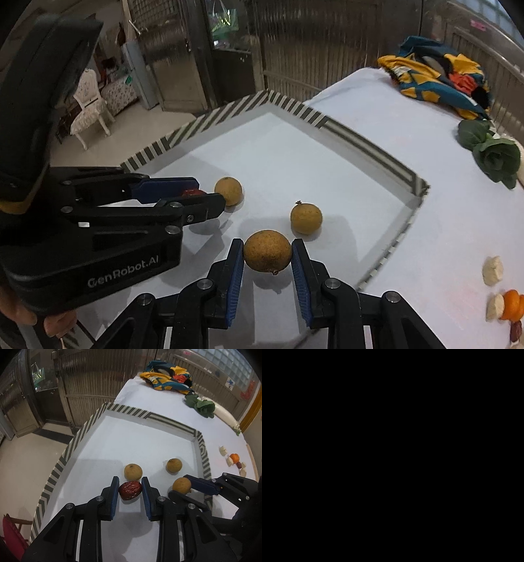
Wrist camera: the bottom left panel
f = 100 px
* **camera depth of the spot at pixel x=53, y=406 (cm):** 92.3
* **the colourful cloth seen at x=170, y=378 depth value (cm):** 33.4
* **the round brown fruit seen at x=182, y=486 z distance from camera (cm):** 11.0
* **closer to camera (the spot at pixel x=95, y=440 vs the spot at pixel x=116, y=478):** spot at pixel x=116, y=478
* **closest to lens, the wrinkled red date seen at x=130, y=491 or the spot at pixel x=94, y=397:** wrinkled red date seen at x=130, y=491
